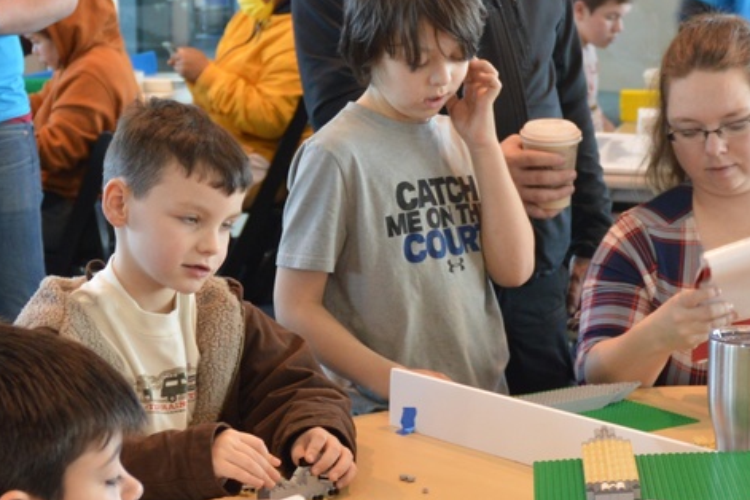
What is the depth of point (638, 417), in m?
2.285
